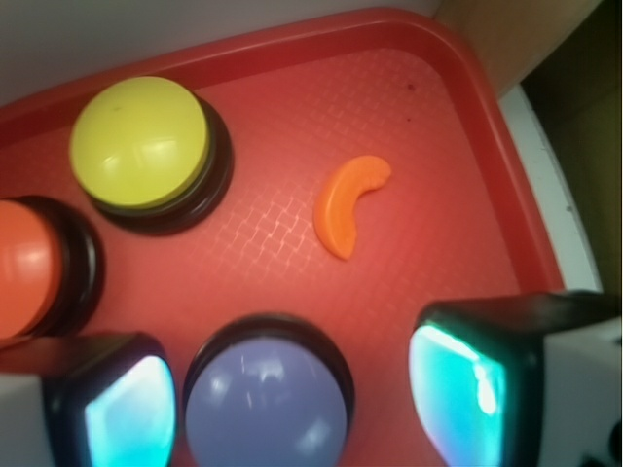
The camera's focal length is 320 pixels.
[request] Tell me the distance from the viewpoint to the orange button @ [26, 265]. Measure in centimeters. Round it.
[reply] approximately 14 centimeters
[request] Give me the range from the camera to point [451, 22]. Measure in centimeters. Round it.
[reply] approximately 19 centimeters
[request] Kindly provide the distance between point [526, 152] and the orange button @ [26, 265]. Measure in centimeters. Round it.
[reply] approximately 29 centimeters
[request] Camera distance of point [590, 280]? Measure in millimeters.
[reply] approximately 190 millimeters
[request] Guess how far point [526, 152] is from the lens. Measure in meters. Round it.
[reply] approximately 0.20 meters
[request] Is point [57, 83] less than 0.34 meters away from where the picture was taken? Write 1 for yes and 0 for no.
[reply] 1
